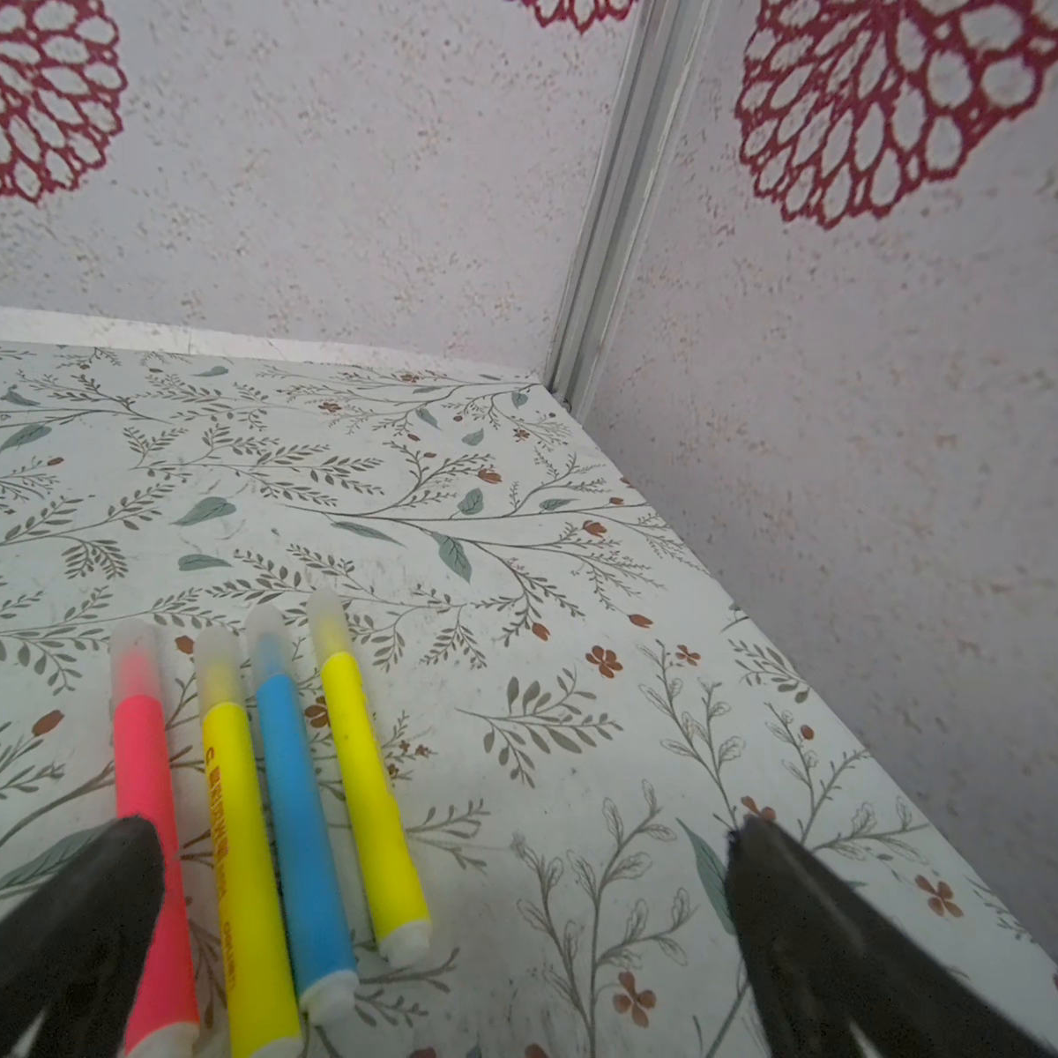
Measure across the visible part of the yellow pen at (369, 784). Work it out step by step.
Actual size ≈ 13.5 cm
Edges: (323, 589), (411, 963)
Apparent size = sqrt((411 - 323)^2 + (963 - 589)^2) = 384 px
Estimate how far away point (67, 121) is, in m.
0.399
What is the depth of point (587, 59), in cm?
45.9
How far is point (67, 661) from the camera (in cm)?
22.0
